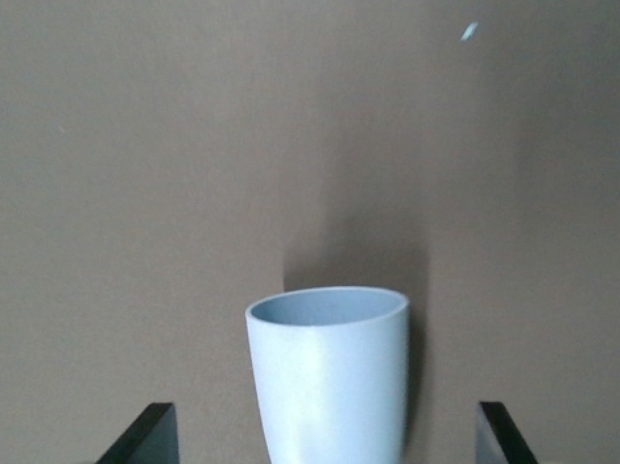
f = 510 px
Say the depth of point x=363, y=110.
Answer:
about 28.8 cm
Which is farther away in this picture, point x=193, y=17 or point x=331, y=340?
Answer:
point x=193, y=17
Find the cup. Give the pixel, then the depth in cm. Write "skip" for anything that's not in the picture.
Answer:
x=327, y=429, 22.1 cm
